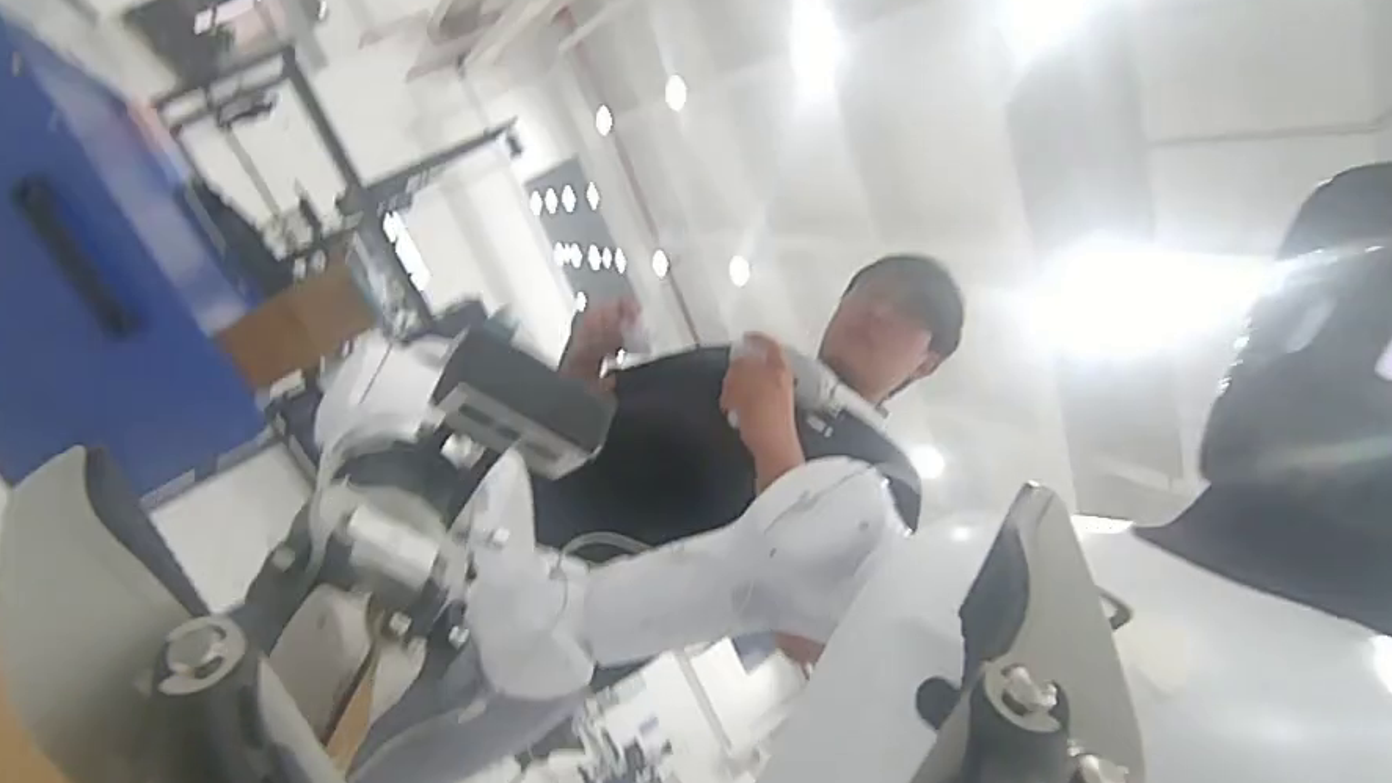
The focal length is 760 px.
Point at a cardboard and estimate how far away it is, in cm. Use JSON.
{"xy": [314, 317], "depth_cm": 83.4}
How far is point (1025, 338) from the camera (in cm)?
538.6
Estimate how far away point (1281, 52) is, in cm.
360.6
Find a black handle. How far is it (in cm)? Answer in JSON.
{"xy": [35, 196], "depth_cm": 58.2}
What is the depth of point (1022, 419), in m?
5.65
